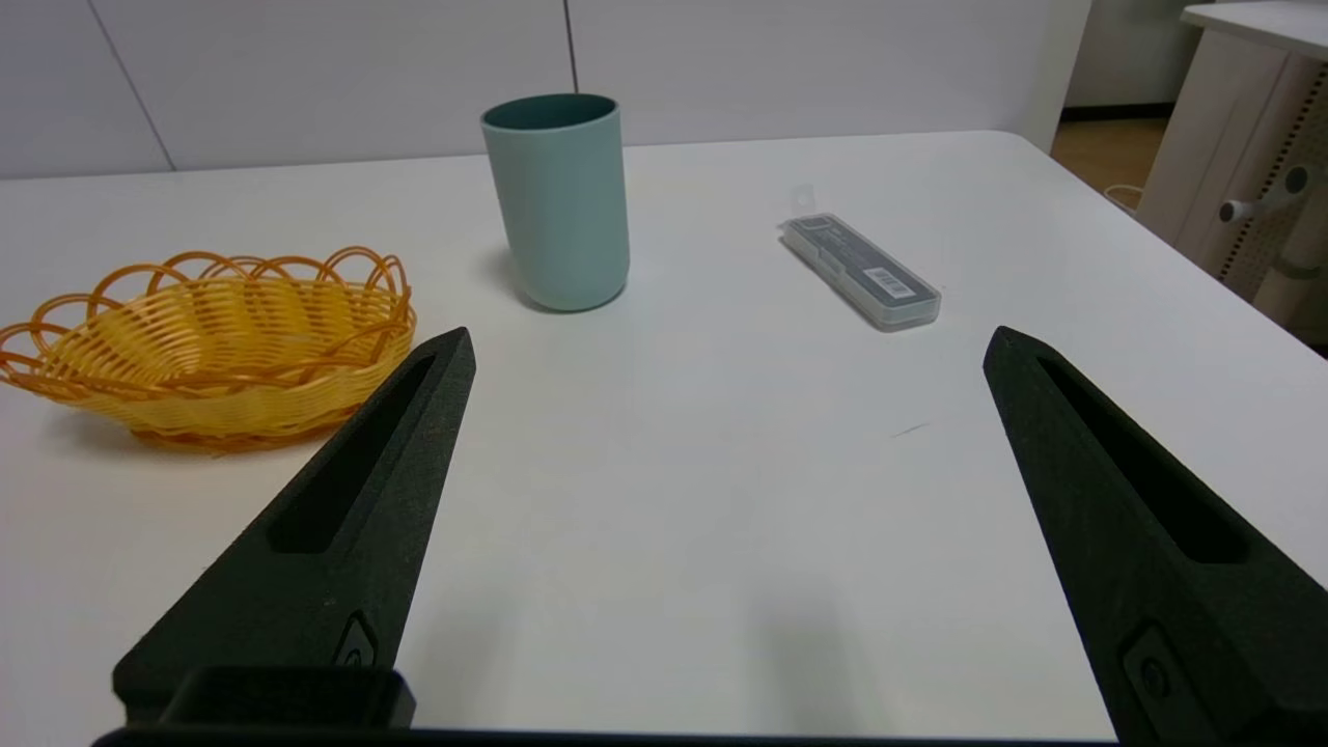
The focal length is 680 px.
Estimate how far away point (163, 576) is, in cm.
24.9
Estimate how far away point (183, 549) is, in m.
0.259
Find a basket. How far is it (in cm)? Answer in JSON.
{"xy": [208, 349], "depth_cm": 35.2}
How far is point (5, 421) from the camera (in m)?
0.331
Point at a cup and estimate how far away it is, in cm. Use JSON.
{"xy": [558, 201], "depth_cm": 34.3}
